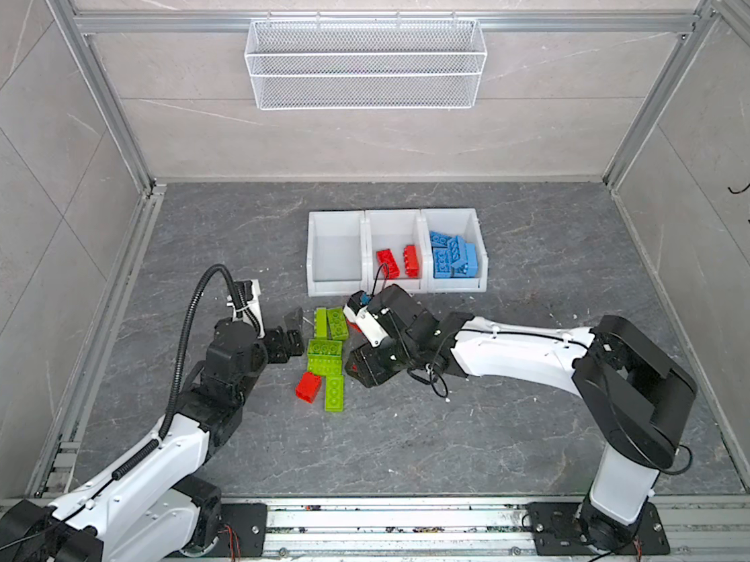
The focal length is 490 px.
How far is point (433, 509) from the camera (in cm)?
78.3
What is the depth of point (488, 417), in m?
0.865
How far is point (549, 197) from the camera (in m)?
1.210
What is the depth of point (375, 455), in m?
0.825
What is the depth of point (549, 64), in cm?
102.8
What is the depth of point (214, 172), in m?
1.253
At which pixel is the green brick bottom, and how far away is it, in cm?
(334, 387), 89.2 cm
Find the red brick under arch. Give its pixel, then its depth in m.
(411, 254), 1.054 m
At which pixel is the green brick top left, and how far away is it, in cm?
(320, 315), 95.6 cm
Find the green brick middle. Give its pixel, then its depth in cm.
(315, 348), 92.7 cm
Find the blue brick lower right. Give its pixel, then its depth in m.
(451, 256), 1.022 m
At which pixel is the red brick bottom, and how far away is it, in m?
(390, 266), 1.049 m
